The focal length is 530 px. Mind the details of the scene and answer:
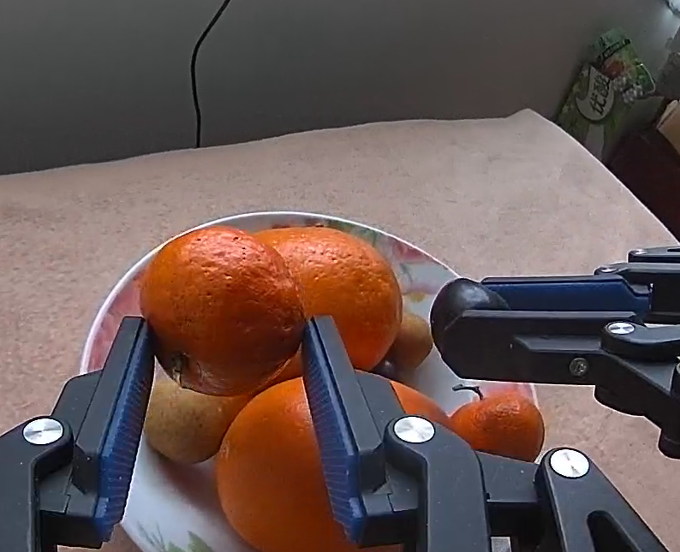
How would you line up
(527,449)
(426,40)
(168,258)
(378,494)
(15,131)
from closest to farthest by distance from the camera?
1. (378,494)
2. (168,258)
3. (527,449)
4. (15,131)
5. (426,40)

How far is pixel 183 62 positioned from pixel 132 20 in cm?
6.1

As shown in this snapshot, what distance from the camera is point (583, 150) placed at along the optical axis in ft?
1.553

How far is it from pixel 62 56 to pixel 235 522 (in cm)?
34.6

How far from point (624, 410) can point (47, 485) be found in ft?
0.377

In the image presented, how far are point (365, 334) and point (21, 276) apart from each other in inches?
6.01

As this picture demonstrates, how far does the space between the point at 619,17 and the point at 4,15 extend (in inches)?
35.63

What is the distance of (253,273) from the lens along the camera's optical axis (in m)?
0.110

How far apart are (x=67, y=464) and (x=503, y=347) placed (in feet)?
0.344

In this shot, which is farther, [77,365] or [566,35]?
[566,35]

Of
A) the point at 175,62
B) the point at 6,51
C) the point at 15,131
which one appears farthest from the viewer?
the point at 175,62

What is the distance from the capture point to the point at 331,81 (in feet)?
1.646

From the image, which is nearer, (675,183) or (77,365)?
(77,365)

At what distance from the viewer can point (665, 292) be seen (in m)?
0.149

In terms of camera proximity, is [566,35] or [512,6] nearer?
[512,6]

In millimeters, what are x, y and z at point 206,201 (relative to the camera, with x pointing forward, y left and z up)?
(275, 71, 40)

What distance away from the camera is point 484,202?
355 millimetres

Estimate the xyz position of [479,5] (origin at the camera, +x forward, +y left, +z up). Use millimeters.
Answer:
(545, -177, 304)

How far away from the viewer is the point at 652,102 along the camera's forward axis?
0.752 m

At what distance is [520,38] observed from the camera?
0.634m

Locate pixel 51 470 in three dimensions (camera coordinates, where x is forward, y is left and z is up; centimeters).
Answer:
(6.9, 4.3, -3.2)

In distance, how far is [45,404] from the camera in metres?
0.171

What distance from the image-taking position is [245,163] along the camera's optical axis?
307mm
